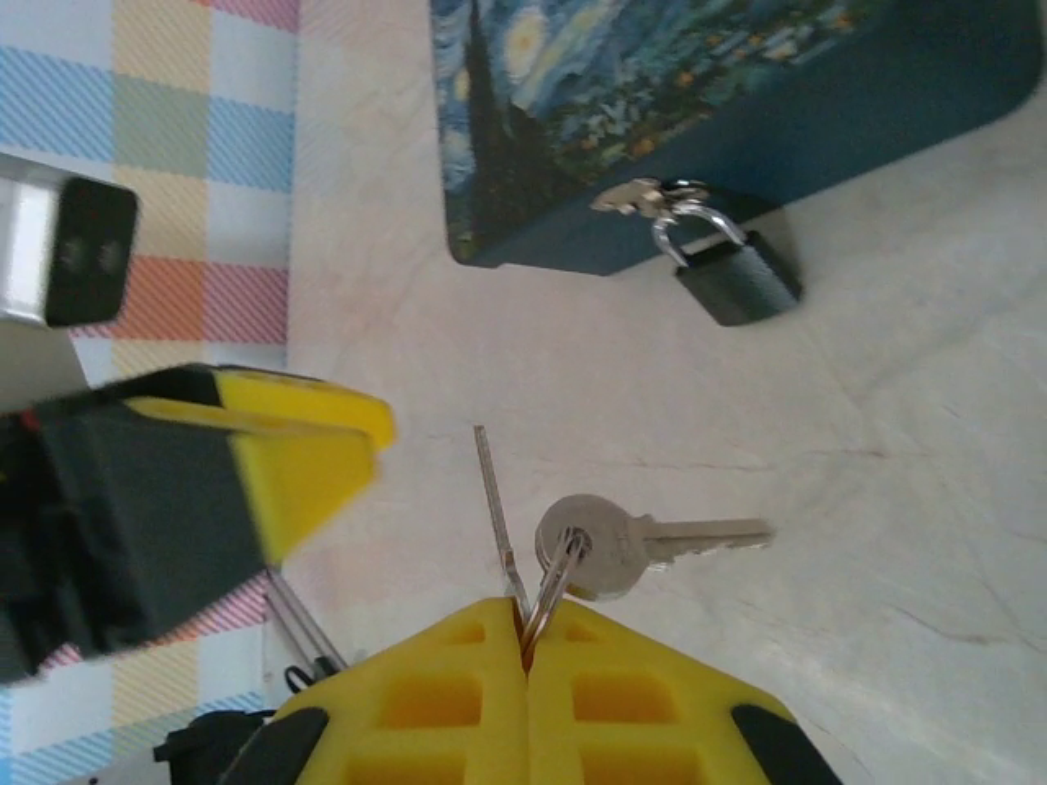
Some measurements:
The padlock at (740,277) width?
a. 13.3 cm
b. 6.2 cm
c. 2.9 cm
c
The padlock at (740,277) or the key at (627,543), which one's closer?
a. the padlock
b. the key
b
